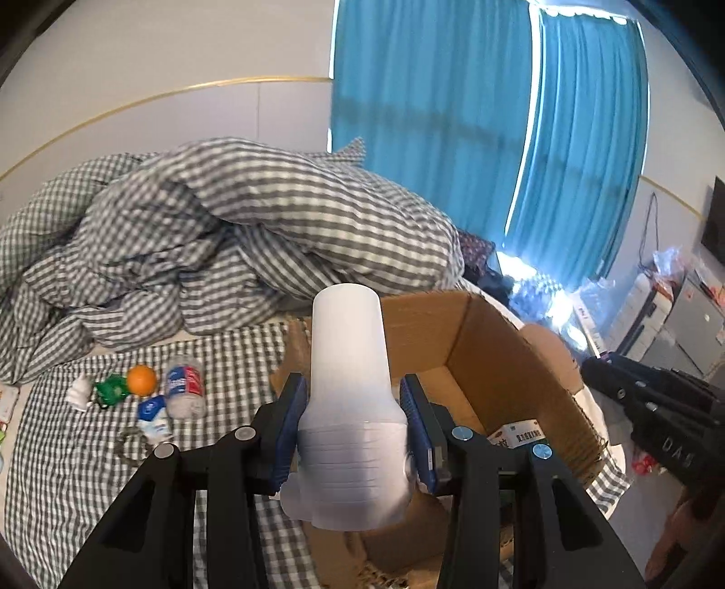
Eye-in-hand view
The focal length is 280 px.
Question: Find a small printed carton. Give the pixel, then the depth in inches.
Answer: <516, 434>, 9.0 in

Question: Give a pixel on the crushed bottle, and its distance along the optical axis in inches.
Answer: <183, 386>, 12.9 in

